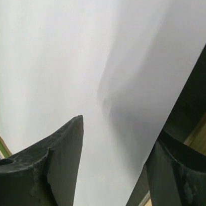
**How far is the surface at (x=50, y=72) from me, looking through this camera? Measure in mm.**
235 mm.

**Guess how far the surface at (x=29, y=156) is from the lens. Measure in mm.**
84 mm.

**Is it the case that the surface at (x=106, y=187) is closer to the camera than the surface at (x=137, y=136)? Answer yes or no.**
No.

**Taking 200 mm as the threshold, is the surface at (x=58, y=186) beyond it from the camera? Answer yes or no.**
No.

